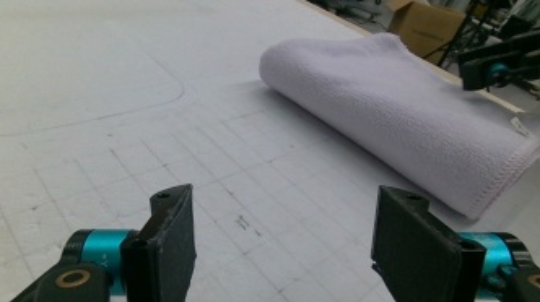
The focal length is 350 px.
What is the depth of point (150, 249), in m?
0.070
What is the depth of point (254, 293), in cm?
15.1
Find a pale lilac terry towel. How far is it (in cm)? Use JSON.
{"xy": [462, 145], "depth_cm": 20.4}
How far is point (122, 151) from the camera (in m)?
0.198
